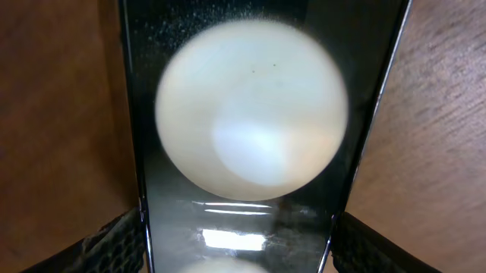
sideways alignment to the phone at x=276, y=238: Right: 0.013 m
